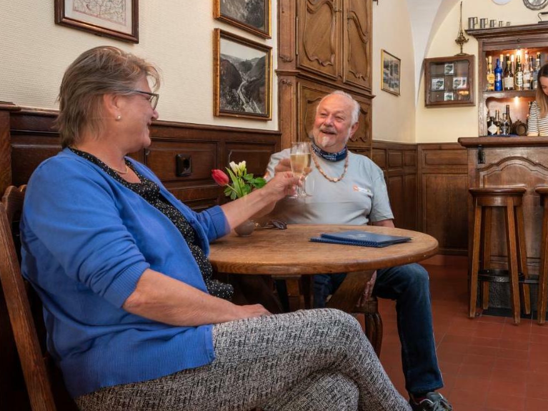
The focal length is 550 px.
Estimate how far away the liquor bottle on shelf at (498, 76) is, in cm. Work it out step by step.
Edge pixels: (498, 57), (498, 91)
True size: about 37.5 cm
Apparent size = 91 - 57 = 34 px
Depth = focal length * true size / apparent size = 550 * 37.5 / 34 = 606.6 cm
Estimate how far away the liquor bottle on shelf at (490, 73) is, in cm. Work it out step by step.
Edge pixels: (490, 56), (490, 91)
True size: about 39.4 cm
Apparent size = 91 - 56 = 35 px
Depth = focal length * true size / apparent size = 550 * 39.4 / 35 = 619.1 cm
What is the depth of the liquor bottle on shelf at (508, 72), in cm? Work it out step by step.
Edge pixels: (508, 55), (508, 90)
True size: about 38.9 cm
Apparent size = 90 - 55 = 35 px
Depth = focal length * true size / apparent size = 550 * 38.9 / 35 = 611.3 cm
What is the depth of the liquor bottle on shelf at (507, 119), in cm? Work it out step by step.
Edge pixels: (506, 104), (506, 135)
True size: about 34.5 cm
Apparent size = 135 - 104 = 31 px
Depth = focal length * true size / apparent size = 550 * 34.5 / 31 = 612.1 cm
